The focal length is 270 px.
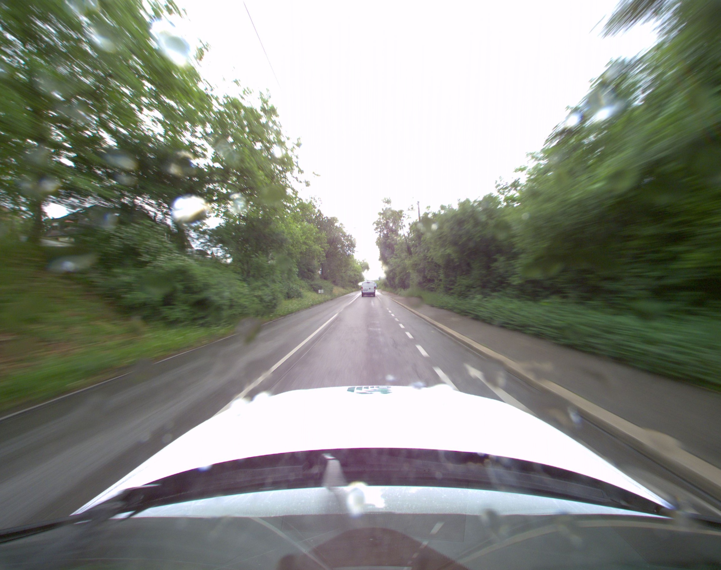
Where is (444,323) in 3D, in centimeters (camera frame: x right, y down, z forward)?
(283, 142, 961)

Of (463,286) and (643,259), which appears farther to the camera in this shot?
(463,286)

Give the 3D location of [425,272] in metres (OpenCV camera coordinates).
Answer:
(5.23, -0.96, 23.72)

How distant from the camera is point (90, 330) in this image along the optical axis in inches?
278

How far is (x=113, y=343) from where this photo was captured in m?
6.45

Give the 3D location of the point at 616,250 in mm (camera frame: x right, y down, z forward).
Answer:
(5295, -676, 5700)

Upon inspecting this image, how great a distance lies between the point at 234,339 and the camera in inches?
370

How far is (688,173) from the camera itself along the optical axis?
4058mm

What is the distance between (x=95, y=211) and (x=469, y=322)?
1460 centimetres

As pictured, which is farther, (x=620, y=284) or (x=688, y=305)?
(x=620, y=284)

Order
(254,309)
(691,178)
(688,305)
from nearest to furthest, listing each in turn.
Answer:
(691,178), (688,305), (254,309)

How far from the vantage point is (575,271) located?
22.5ft

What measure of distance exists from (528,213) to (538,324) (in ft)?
8.60

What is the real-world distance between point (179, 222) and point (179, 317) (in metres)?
5.69

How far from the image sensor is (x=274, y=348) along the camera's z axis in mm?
7218

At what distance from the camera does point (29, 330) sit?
241 inches

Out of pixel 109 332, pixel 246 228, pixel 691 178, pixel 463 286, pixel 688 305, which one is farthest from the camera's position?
pixel 246 228

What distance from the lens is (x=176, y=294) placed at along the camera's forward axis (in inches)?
358

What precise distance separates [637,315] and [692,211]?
179 cm

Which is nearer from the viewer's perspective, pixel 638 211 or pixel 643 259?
pixel 638 211

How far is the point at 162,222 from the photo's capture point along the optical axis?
12.1m

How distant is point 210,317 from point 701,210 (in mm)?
12526

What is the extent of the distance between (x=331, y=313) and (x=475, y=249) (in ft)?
28.7
